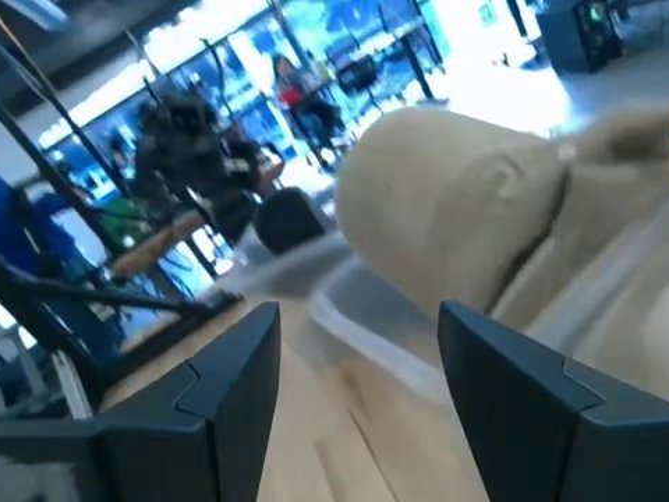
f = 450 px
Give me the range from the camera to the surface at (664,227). Approximately 231 mm
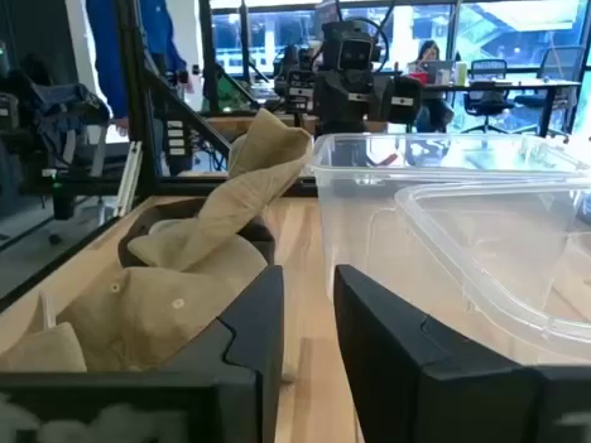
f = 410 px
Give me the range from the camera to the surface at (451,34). Approximately 3645 mm
